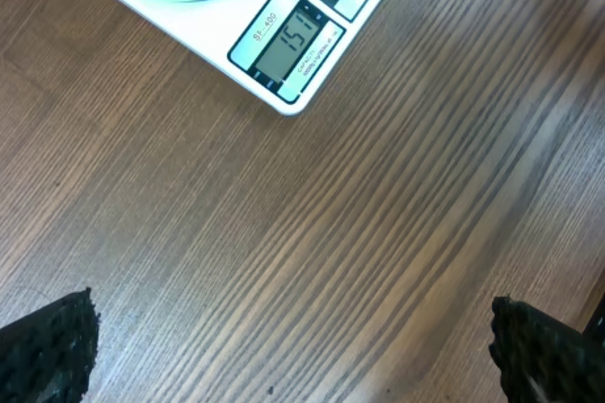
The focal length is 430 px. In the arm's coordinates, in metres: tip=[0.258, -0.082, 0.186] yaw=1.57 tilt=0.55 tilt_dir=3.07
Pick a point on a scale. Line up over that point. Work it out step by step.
Scale: pixel (272, 30)
Going straight down, the gripper lands at: (289, 244)
Offset right in the image: about -0.015 m
Offset up in the image: about 0.142 m
Image right, in the arm's axes = (cos(yaw), sin(yaw)) = (cos(1.57), sin(1.57)) = (0.001, 1.000)
Image up, in the arm's axes = (-sin(yaw), cos(yaw)) = (-1.000, 0.001)
Move = offset right * image right + offset up * image up = -0.015 * (0.001, 1.000) + 0.142 * (-1.000, 0.001) = (-0.142, -0.015) m
Goal = tip + move = (0.258, -0.082) + (-0.142, -0.015) = (0.116, -0.097) m
Distance to move = sqrt((-0.142)^2 + (-0.015)^2) = 0.143 m
Lined up already (within 0.02 m)? 0.143 >= 0.02, so no
